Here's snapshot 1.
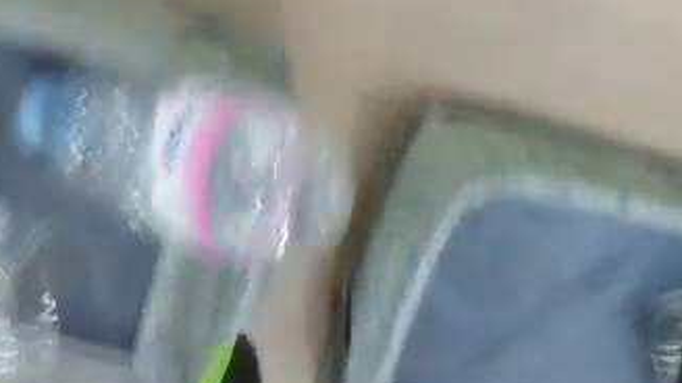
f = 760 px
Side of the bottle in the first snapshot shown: left.
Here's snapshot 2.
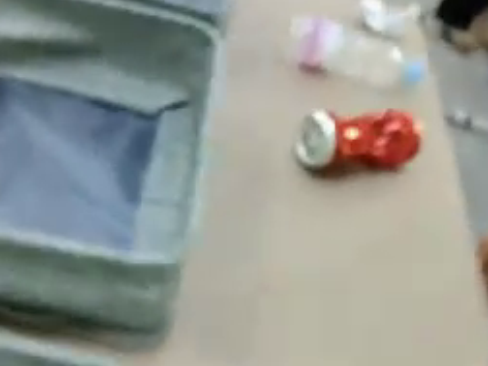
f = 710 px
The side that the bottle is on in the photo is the right.
